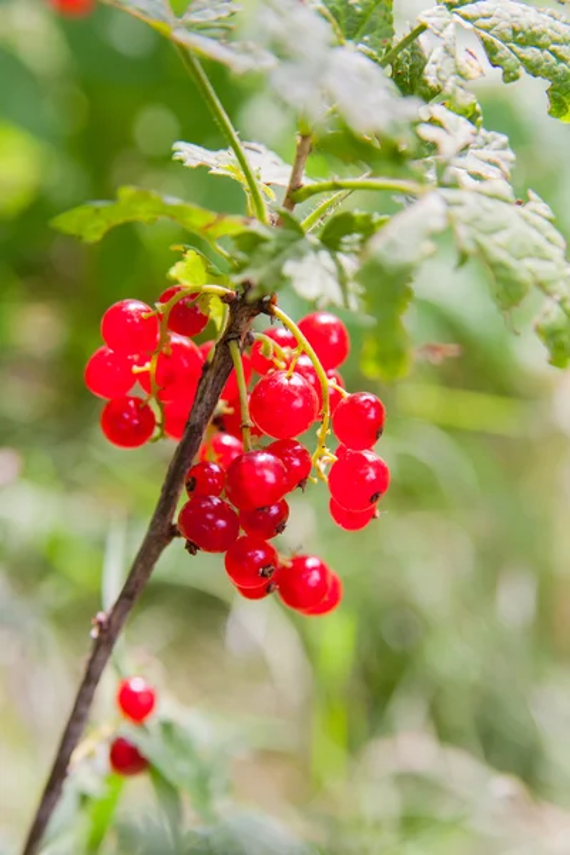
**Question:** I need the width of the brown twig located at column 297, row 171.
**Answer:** approximately 0.002 m

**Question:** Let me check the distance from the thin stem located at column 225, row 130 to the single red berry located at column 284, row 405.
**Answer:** approximately 0.038 m

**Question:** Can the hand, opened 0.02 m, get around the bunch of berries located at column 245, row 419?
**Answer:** no

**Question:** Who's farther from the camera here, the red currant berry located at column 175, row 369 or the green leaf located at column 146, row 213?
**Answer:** the red currant berry

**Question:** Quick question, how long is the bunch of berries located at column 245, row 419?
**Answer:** approximately 0.053 m

